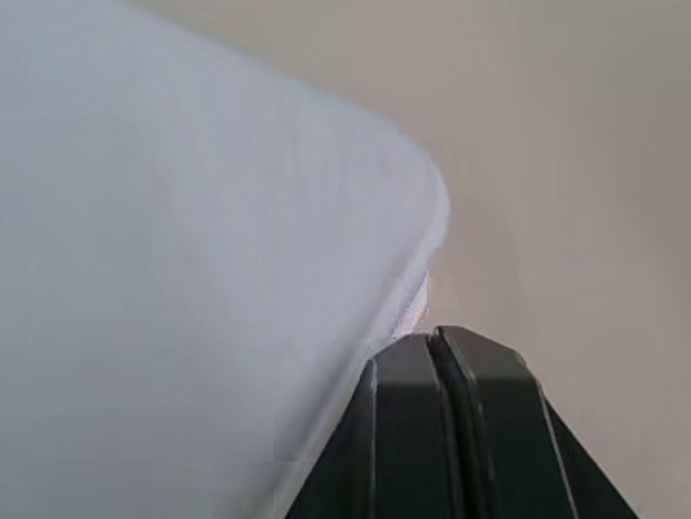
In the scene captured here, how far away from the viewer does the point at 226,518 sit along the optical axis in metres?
0.079

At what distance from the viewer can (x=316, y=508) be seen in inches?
2.46

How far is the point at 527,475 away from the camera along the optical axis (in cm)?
6.1

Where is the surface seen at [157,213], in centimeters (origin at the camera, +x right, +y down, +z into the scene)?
(-2.5, -0.6, 10.3)

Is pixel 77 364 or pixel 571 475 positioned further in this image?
pixel 77 364

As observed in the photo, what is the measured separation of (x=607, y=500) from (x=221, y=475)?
42 millimetres

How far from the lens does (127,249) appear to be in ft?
0.325

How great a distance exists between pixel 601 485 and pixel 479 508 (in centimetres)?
1.2

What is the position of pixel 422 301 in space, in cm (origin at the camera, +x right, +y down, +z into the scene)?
(1.1, 0.6, 10.4)

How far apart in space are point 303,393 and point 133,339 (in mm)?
22

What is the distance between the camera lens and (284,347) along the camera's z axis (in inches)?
3.61

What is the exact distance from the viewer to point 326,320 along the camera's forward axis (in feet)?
0.307

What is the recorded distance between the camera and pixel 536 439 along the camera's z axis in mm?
65

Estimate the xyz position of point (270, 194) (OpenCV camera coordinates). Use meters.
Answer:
(-0.010, -0.009, 0.105)

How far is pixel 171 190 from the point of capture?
0.105 m

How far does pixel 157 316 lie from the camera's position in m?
0.094

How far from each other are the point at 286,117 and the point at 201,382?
1.71 inches

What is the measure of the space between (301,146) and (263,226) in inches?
0.60
